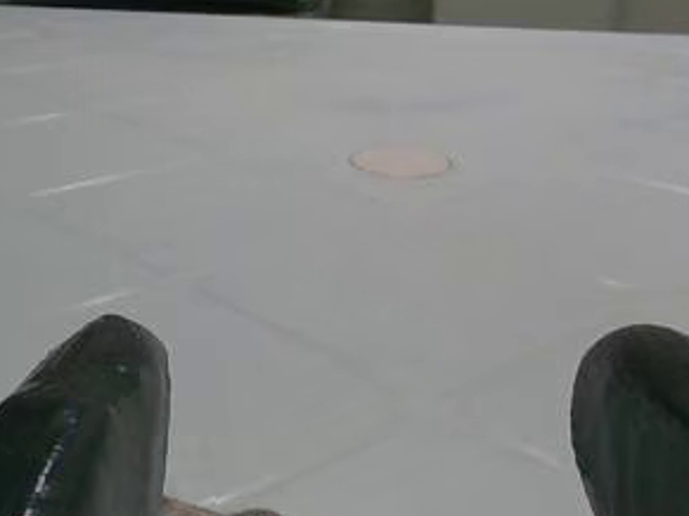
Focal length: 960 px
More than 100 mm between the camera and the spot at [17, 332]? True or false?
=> true
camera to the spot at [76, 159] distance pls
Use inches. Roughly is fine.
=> 19 in
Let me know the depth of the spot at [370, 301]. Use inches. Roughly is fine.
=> 14 in
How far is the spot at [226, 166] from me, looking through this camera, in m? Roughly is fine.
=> 0.48 m
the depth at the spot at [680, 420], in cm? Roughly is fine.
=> 8 cm
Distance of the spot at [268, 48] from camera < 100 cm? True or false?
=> true
